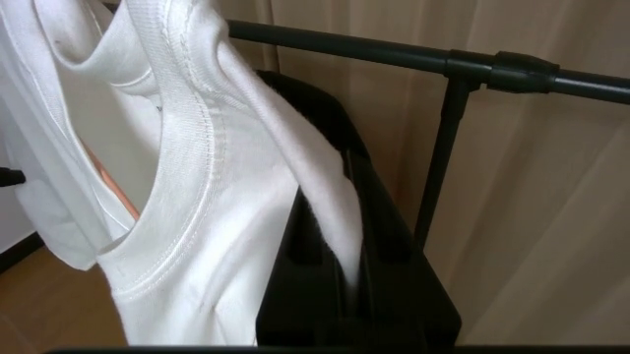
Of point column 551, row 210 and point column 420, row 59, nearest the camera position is point column 420, row 59.
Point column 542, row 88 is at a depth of 26 centimeters.
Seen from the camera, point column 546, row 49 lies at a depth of 41 centimeters.
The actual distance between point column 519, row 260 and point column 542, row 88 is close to 60 centimeters.
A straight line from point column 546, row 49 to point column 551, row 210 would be 33 centimeters long.
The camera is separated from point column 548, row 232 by 63 centimeters.
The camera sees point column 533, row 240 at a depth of 66 centimeters.
